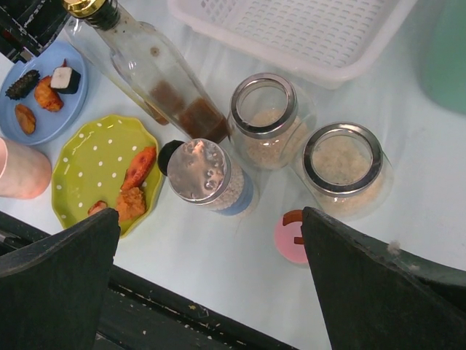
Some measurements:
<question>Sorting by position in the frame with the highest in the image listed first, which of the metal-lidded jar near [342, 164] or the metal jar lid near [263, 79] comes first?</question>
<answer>The metal jar lid</answer>
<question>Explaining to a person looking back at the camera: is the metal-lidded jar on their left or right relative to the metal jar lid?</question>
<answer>Left</answer>
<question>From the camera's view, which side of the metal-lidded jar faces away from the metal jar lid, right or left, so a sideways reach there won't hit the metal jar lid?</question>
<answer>Right</answer>
